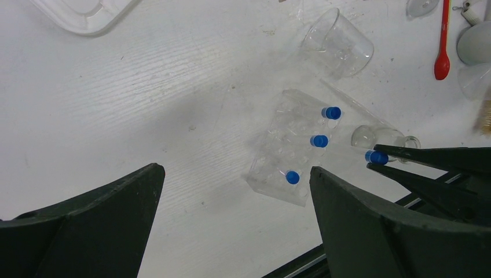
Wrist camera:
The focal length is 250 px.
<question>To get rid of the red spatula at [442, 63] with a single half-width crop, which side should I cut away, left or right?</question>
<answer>right</answer>
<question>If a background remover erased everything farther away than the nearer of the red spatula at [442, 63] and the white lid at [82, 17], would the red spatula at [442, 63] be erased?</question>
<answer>yes</answer>
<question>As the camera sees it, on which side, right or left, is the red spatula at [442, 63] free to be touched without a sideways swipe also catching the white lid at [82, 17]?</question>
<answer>right</answer>
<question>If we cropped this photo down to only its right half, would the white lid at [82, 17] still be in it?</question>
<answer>no</answer>
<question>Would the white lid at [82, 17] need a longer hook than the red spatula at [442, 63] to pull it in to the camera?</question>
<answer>no</answer>
